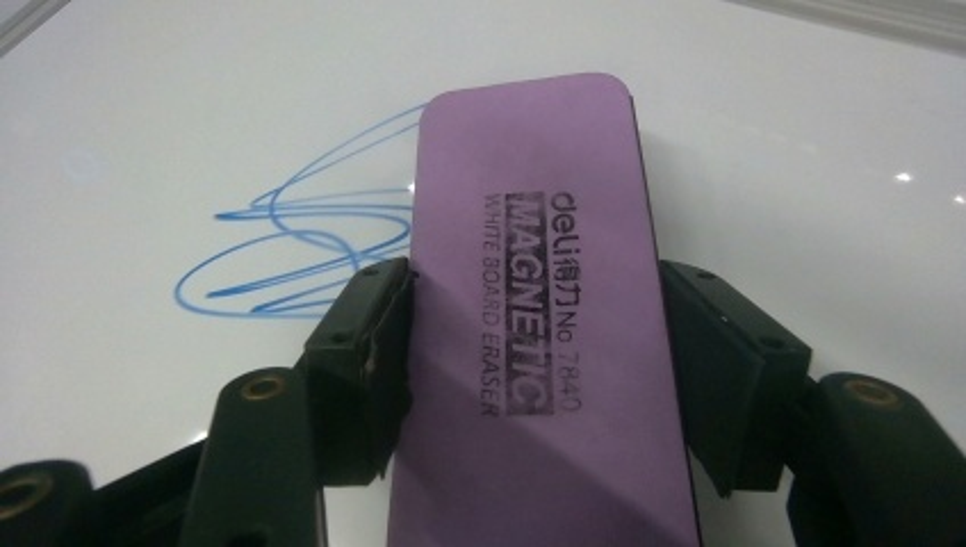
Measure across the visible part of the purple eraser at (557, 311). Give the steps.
True span ≈ 4.2 cm
Opposite edges: (415, 311), (661, 311)
Span in the image = 661 - 415 = 246 px
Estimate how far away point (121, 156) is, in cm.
17.7
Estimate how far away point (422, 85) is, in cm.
16.4
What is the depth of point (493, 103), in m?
0.101
